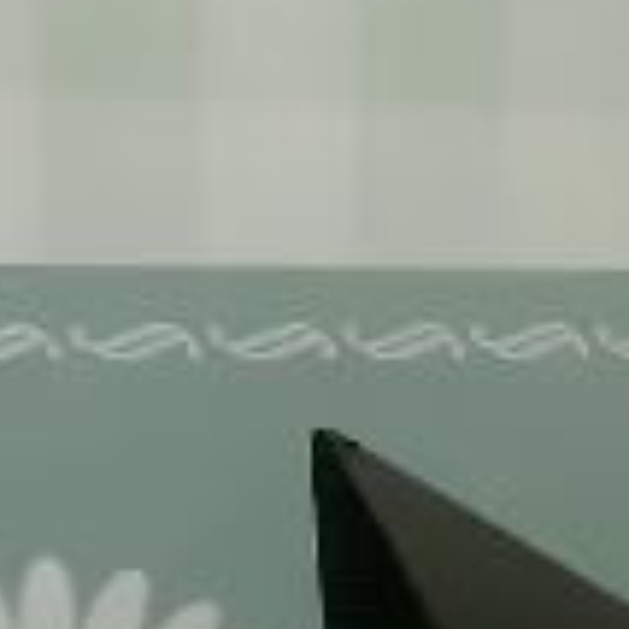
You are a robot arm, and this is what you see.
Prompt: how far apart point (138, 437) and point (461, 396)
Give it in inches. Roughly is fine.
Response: Approx. 3 in.

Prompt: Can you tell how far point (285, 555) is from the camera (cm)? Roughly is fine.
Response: Approx. 37 cm.

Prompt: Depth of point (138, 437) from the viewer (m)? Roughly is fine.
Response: Approx. 0.35 m.

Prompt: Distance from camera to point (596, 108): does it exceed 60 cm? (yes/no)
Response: No.

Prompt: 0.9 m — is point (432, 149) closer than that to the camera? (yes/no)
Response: Yes.

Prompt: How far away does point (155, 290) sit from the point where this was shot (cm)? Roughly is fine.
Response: Approx. 34 cm.

